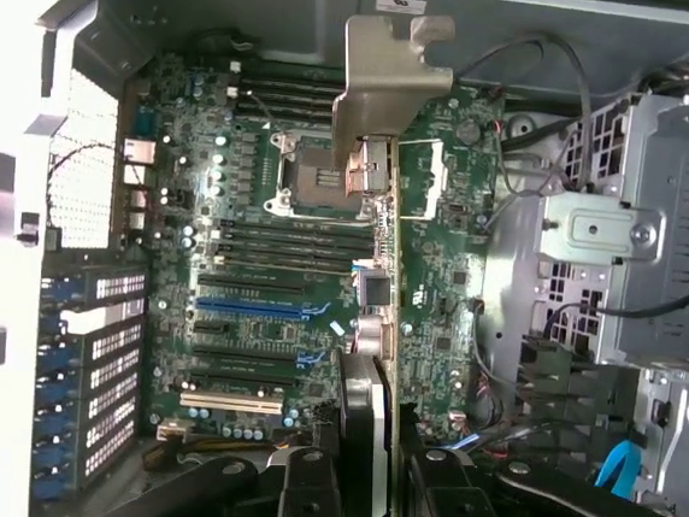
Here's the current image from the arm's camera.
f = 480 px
camera to the motherboard distance pls
Roughly is fine.
40 cm

what's the real distance the silver bracket near (584, 229) to the motherboard near (260, 241)
Roughly is fine.
25 cm

What width must the gripper clear to close on the silver bracket near (584, 229)? Roughly is fine.
5 cm

What distance separates the silver bracket near (584, 229) from the camera? Roughly is fine.
33 cm

